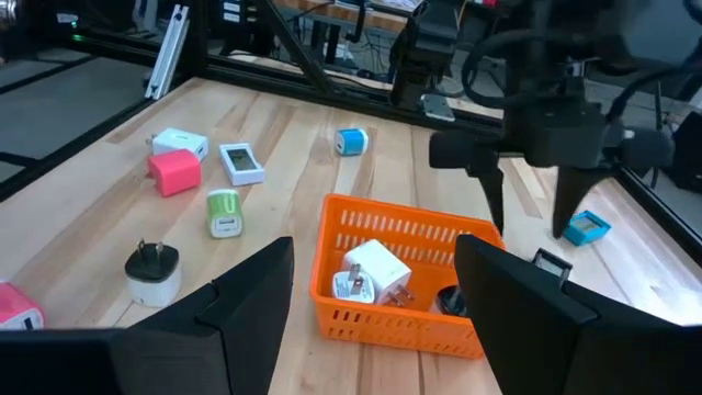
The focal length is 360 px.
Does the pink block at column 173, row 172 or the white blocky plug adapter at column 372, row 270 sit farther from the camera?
The pink block.
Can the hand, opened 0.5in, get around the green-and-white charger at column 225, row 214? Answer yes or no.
no
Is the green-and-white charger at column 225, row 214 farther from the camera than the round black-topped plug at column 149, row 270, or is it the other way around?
The green-and-white charger, it's more distant.
